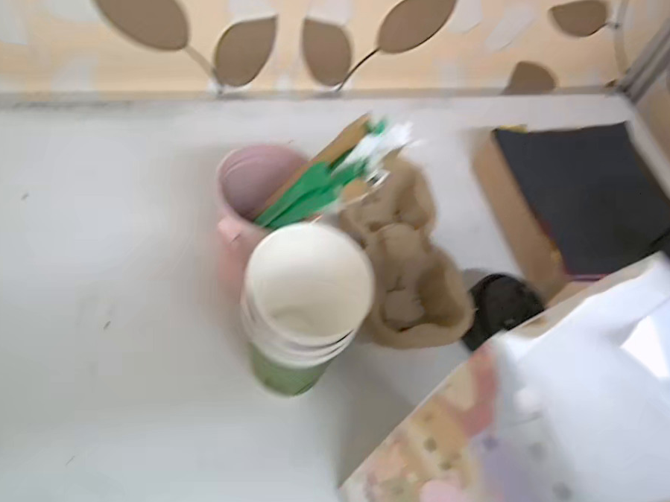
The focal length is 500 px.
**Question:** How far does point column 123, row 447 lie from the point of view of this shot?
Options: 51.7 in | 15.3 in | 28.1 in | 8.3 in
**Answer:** 15.3 in

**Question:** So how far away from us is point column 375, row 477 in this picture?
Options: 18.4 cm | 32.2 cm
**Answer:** 32.2 cm

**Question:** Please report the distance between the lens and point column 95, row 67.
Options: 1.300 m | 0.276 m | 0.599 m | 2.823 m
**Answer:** 0.599 m

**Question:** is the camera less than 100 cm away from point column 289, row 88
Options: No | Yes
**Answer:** Yes

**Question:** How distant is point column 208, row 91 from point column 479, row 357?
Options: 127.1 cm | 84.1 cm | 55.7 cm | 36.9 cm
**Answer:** 55.7 cm

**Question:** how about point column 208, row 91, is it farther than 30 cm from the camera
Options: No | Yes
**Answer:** Yes

